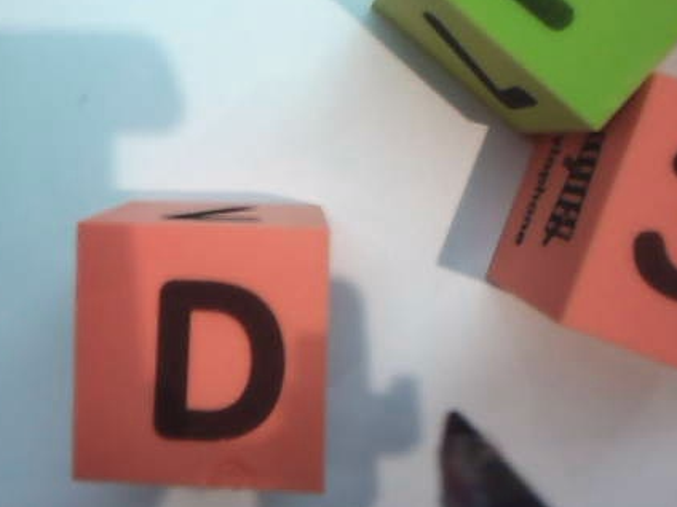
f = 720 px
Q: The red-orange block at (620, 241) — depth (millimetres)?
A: 137mm.
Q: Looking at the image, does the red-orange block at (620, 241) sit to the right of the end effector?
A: Yes.
